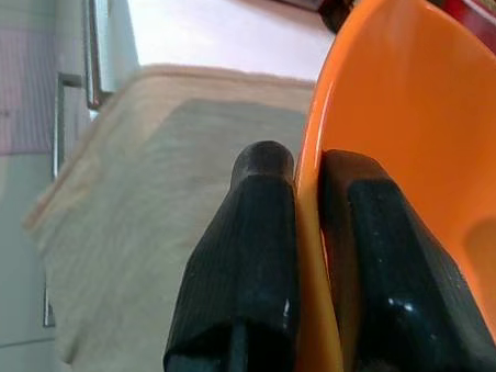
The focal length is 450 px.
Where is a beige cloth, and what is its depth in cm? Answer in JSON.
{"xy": [125, 213], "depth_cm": 23.0}
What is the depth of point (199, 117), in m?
0.252
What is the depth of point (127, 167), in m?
0.241
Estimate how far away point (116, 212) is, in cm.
23.8
